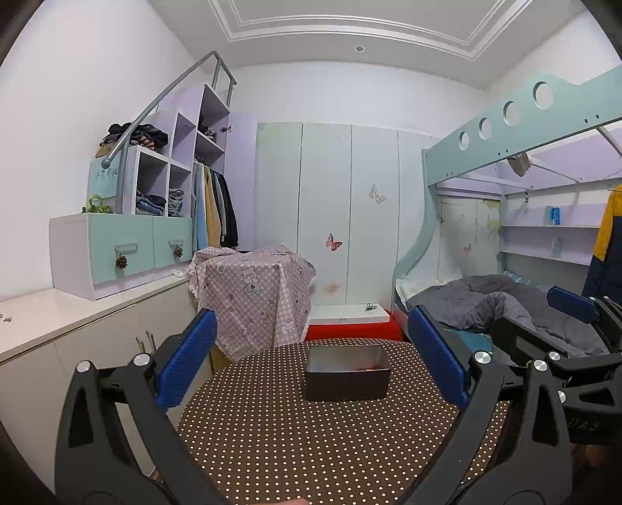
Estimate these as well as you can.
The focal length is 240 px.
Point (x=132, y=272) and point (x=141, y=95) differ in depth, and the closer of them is point (x=132, y=272).
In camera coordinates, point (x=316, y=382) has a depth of 34.2 centimeters.
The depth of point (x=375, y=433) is 25.7 centimeters.
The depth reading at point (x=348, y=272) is 184.0 centimeters.
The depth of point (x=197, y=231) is 126.1 centimeters.
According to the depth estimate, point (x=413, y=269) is 180.9 centimeters from the camera.
